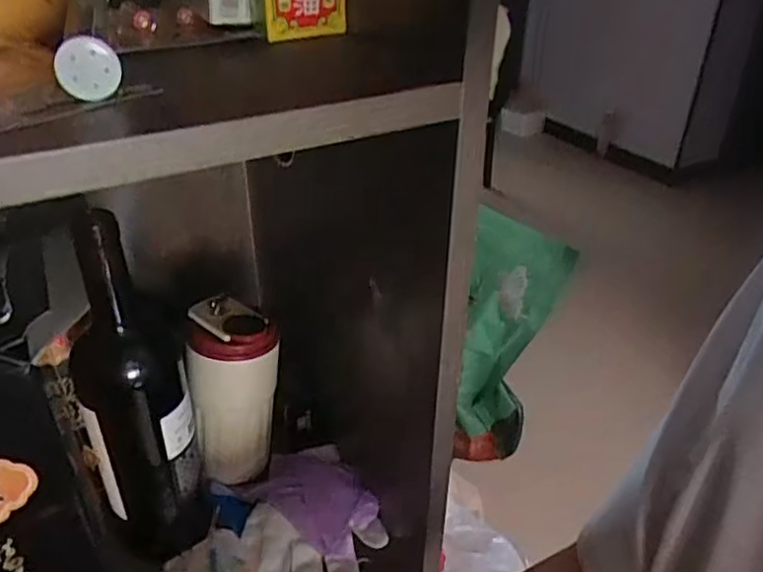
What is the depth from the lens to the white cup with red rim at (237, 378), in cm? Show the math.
Edge pixels: (226, 295), (226, 485)
True span across the line of sight ≈ 16.6 cm
Span in the image = 485 - 295 = 190 px
Focal length ≈ 650 px
Depth = focal length × true span / span in the image = 650 × 16.6 / 190 = 56.8 cm
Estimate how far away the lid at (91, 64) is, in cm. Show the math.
Edge pixels: (53, 68), (122, 68)
True span across the line of sight ≈ 2.8 cm
Span in the image = 122 - 53 = 69 px
Depth = focal length × true span / span in the image = 650 × 2.8 / 69 = 26.4 cm
